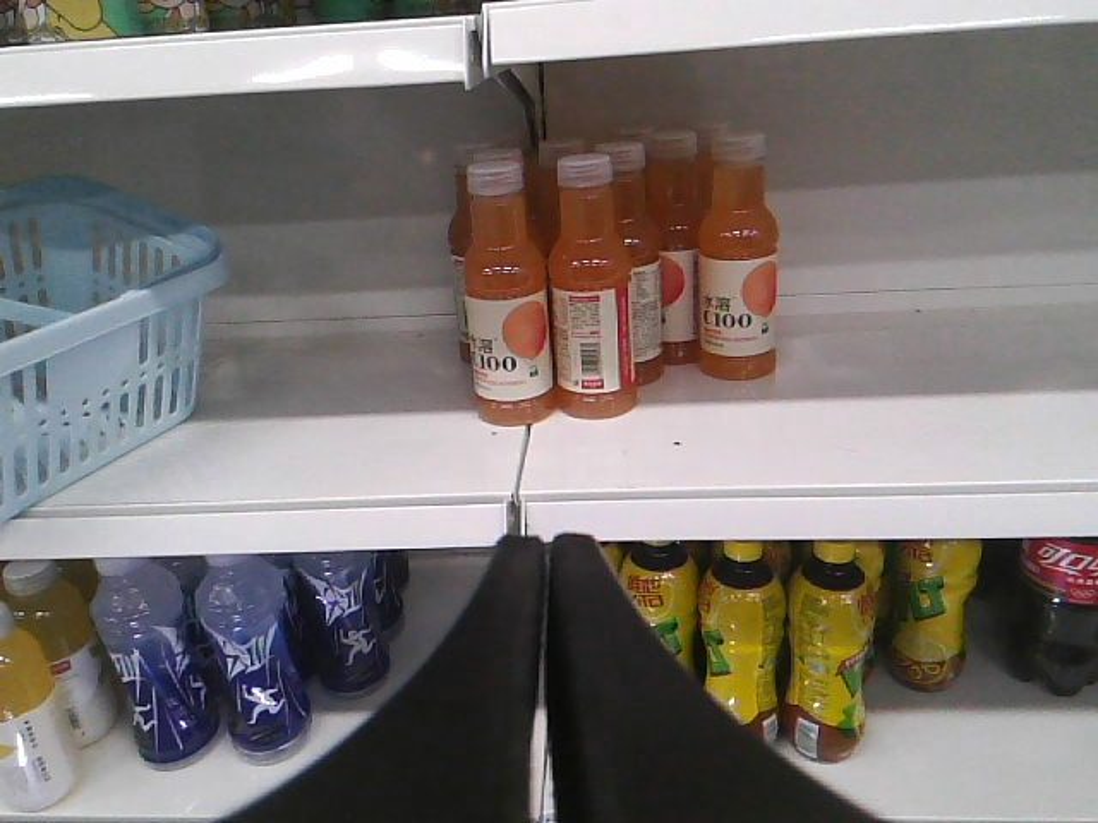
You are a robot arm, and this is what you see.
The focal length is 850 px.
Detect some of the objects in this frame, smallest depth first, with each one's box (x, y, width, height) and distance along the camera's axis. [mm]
1. orange juice bottle: [465, 159, 89, 266]; 618 mm
2. orange juice bottle: [549, 154, 87, 264]; 619 mm
3. orange juice bottle: [532, 139, 51, 118]; 642 mm
4. yellow bottle: [782, 542, 91, 219]; 647 mm
5. yellow bottle: [698, 540, 88, 202]; 657 mm
6. orange juice bottle: [595, 141, 69, 245]; 661 mm
7. orange juice bottle: [698, 134, 81, 247]; 668 mm
8. yellow bottle: [619, 542, 79, 132]; 686 mm
9. orange juice bottle: [647, 130, 51, 235]; 695 mm
10. dark blue bottle: [196, 556, 115, 207]; 697 mm
11. dark blue bottle: [91, 559, 129, 209]; 698 mm
12. orange juice bottle: [695, 123, 34, 93]; 701 mm
13. yellow bottle: [890, 540, 91, 151]; 713 mm
14. dark cola bottle: [1011, 537, 87, 159]; 718 mm
15. yellow bottle: [3, 561, 114, 187]; 720 mm
16. light blue plastic basket: [0, 178, 226, 345]; 724 mm
17. orange juice bottle: [448, 144, 39, 218]; 732 mm
18. dark blue bottle: [295, 552, 94, 144]; 799 mm
19. dark blue bottle: [372, 550, 31, 81]; 867 mm

